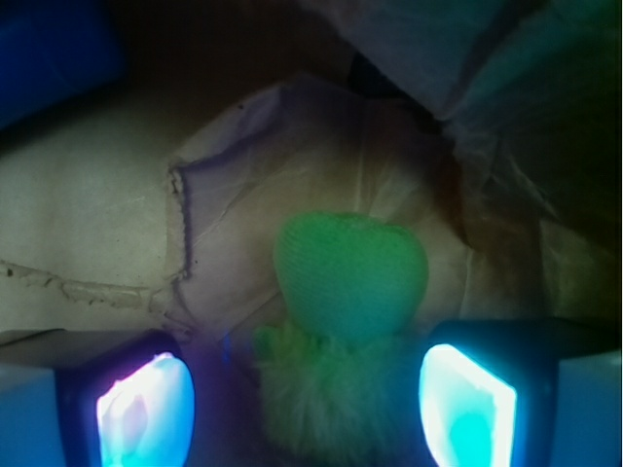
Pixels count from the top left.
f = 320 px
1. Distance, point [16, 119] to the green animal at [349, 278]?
about 9.7 centimeters
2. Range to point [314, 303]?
about 8.6 centimeters
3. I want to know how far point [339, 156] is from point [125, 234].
about 6.5 centimeters
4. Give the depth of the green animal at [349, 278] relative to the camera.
about 8.4 centimeters
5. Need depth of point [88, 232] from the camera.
about 8.5 centimeters
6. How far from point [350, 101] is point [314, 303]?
about 6.0 centimeters
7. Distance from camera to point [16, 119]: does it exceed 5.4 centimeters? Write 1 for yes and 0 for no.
1
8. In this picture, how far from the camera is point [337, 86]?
about 9.4 centimeters
